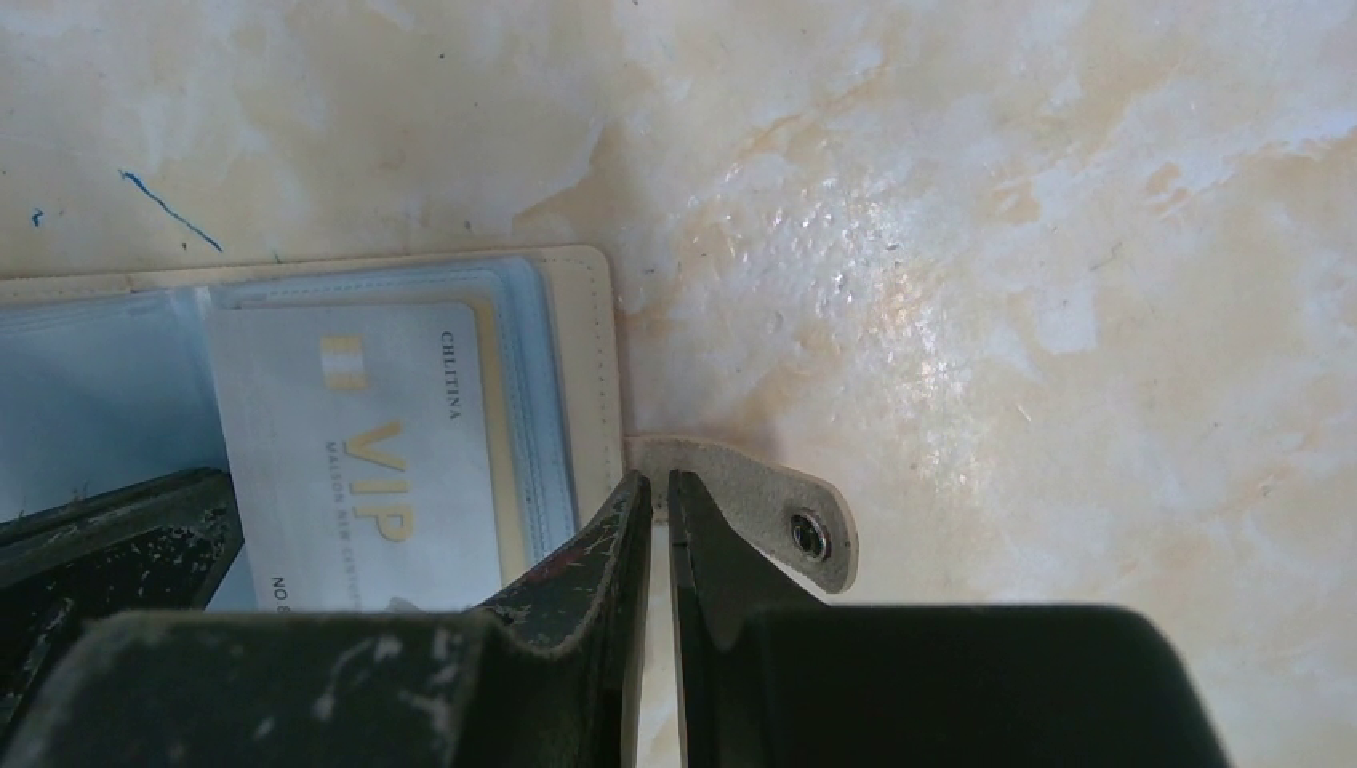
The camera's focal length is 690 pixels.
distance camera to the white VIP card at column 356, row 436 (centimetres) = 14.5
